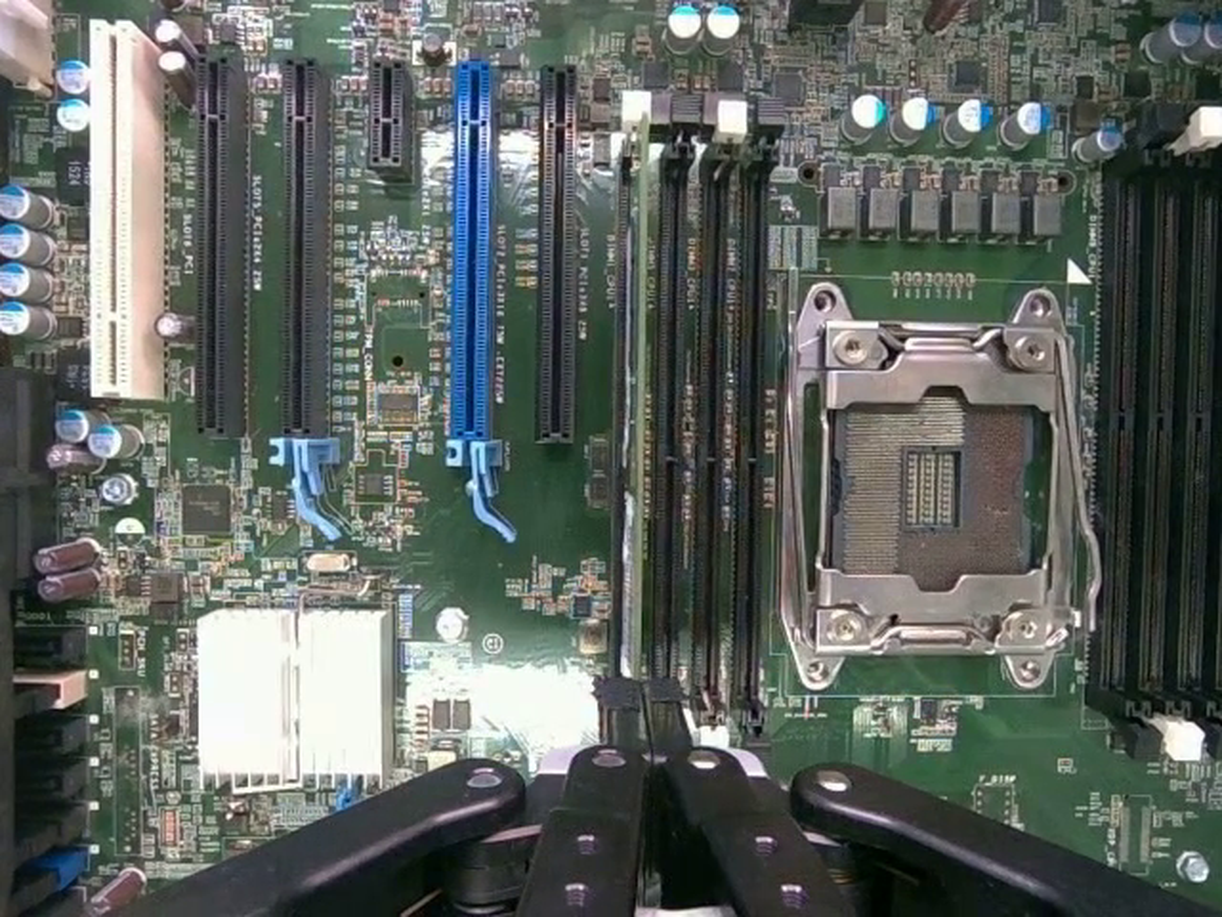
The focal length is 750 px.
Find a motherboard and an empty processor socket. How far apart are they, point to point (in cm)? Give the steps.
Motherboard: pixel (421, 572), depth ~ 18.9 cm
Empty processor socket: pixel (934, 478), depth ~ 19.0 cm
Offset in the image plane ~ 13.2 cm
Depth offset = 19.0 - 18.9 = 0.1 cm
Straight-line distance = sqrt(offset in the image plane**2 + depth offset**2) = sqrt(13.2**2 + 0.1**2) = 13.2 cm
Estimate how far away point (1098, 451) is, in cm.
19.3
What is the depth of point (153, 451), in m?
0.19
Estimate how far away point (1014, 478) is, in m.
0.19
